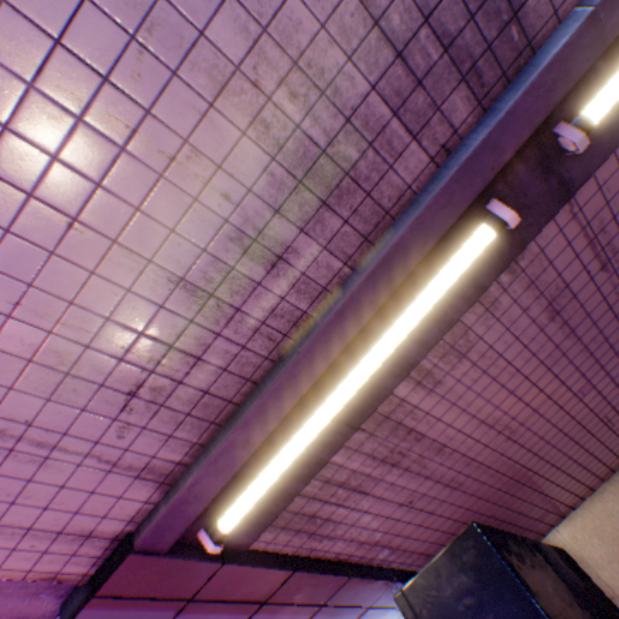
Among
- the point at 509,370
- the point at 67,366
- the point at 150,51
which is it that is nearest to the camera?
the point at 150,51

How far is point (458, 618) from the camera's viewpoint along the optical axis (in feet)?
10.6

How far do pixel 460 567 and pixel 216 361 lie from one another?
8.66ft

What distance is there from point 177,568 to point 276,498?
63 centimetres

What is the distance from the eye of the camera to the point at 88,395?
1789 millimetres

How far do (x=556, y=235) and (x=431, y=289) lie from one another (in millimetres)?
831

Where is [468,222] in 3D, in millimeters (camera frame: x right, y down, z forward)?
(734, -403, 2105)

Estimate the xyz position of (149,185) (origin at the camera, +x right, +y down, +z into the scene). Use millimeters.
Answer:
(-530, -408, 1477)

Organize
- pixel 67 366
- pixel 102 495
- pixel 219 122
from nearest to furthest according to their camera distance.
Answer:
pixel 219 122 → pixel 67 366 → pixel 102 495

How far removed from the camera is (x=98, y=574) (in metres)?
2.32

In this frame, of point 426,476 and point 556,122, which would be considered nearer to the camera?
point 556,122

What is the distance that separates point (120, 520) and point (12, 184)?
5.52ft

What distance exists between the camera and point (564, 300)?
2772 mm

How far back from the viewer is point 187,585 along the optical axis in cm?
254

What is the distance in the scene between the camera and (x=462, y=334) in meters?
2.55

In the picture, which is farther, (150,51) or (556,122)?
(556,122)

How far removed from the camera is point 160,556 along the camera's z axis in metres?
2.31

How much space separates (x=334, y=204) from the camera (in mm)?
1793

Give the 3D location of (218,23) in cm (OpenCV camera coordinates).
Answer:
(-27, -85, 132)

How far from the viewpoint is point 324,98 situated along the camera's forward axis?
5.12ft

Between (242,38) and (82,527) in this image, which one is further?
(82,527)

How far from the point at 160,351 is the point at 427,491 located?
7.88ft

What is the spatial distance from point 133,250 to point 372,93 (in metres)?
1.02
